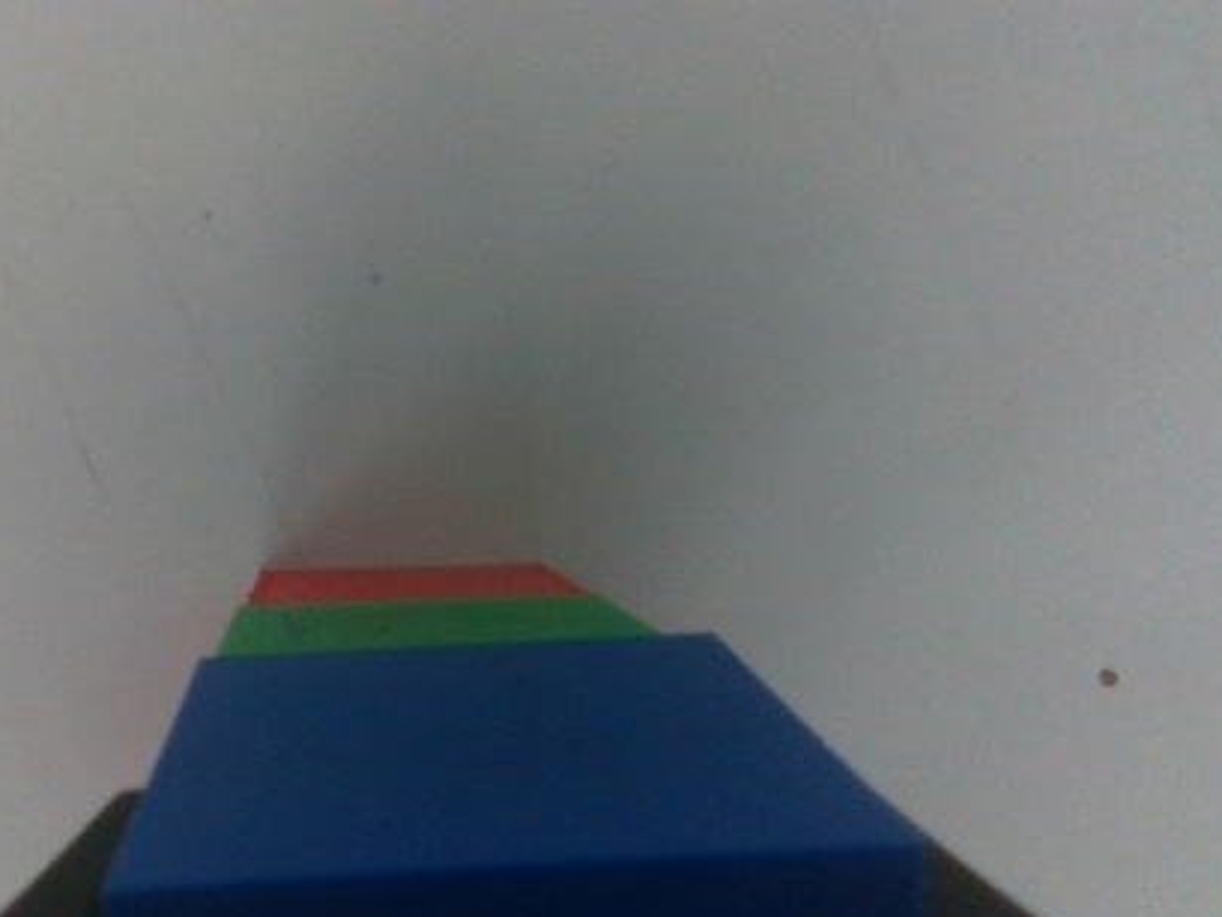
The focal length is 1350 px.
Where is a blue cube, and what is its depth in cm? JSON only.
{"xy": [500, 855], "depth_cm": 9.5}
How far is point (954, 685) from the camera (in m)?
0.24
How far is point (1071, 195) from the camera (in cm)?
23.4
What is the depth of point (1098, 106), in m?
0.23
